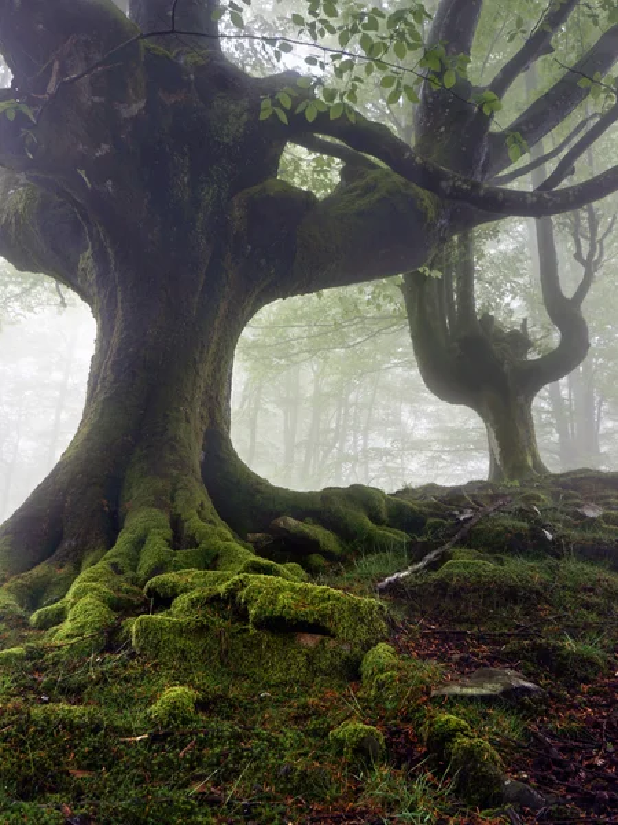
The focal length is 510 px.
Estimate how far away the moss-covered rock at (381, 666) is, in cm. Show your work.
Opposite edges: (361, 682), (399, 656)
Actual size ≈ 19.8 cm
Size in the image = √((399 − 361)² + (682 − 656)²) = 46 px
Distance from the camera = focal length × actual size / size in the image = 510 × 19.8 / 46 = 219.5 cm
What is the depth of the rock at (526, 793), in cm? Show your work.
Opposite edges: (503, 789), (545, 802)
Actual size ≈ 13.3 cm
Size in the image = √((545 − 503)² + (802 − 789)²) = 44 px
Distance from the camera = focal length × actual size / size in the image = 510 × 13.3 / 44 = 154.2 cm
